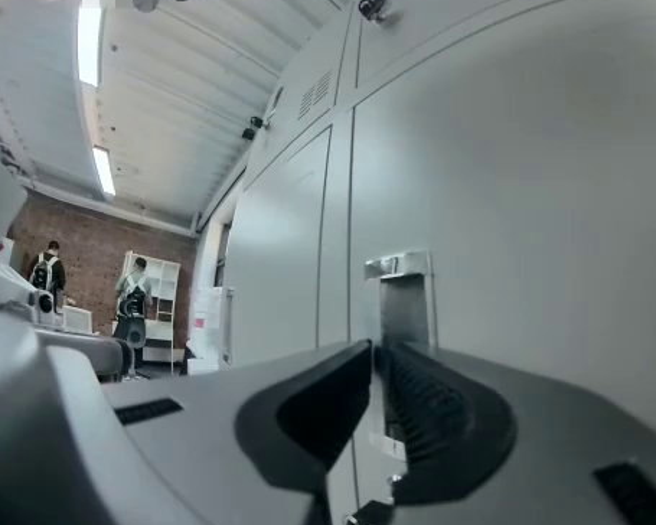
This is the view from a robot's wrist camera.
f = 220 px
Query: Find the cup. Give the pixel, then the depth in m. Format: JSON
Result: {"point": null, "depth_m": null}
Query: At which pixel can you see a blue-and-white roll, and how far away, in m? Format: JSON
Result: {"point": null, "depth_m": null}
Query: Point to a recessed handle. Format: JSON
Result: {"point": [400, 294]}
Query: Depth-wise, the door at (567, 225) or point (202, 118): which comes first? Format: JSON
Result: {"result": "door at (567, 225)"}
Query: does point (427, 205) exceed 0.15 metres in distance from the camera
Format: JSON
Result: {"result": false}
